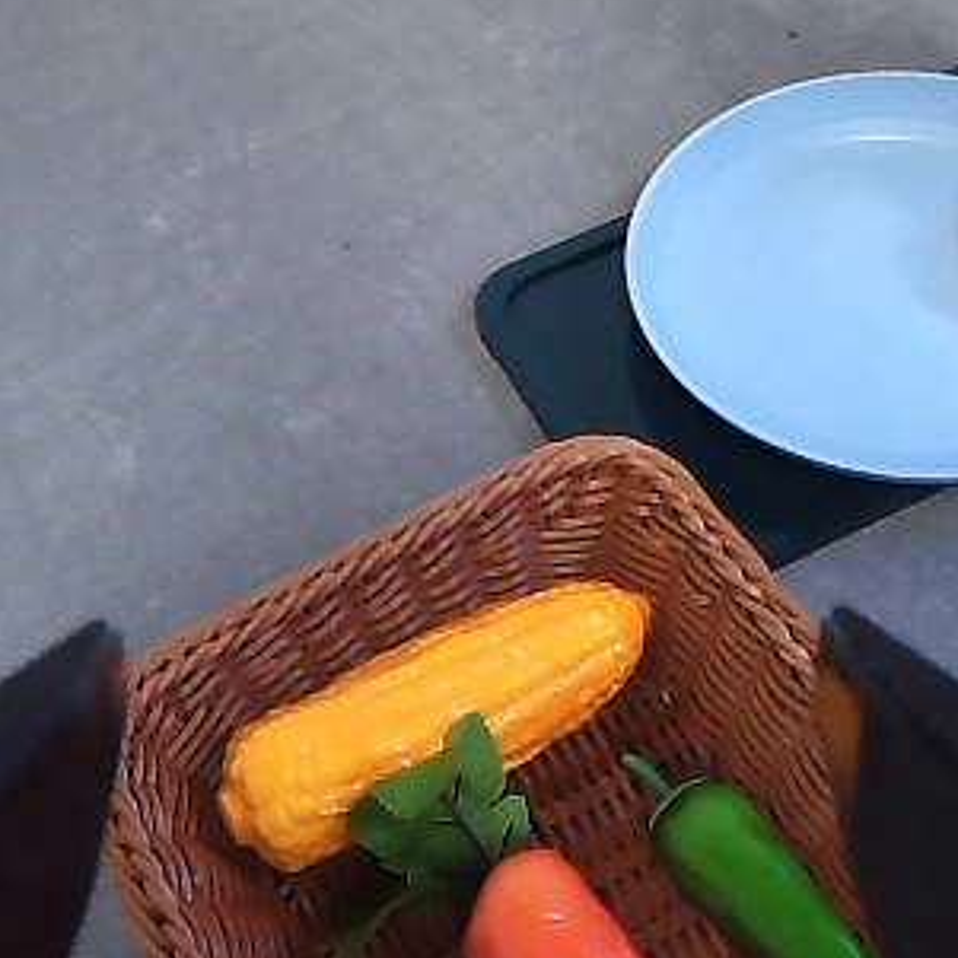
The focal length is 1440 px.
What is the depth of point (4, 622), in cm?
52.0
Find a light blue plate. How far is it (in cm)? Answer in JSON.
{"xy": [810, 291], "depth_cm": 57.3}
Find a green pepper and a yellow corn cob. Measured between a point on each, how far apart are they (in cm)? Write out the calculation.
Green pepper: pixel (730, 860), depth ≈ 39.3 cm
Yellow corn cob: pixel (533, 663), depth ≈ 42.6 cm
Offset across the image ≈ 6.9 cm
Depth offset = 42.6 - 39.3 = 3.3 cm
Straight-line distance = √(offset across the image² + depth offset²) = √(6.9² + 3.3²) = 7.6 cm
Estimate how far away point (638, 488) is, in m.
0.457
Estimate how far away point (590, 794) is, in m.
0.444
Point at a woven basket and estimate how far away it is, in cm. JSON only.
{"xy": [717, 701], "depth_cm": 44.1}
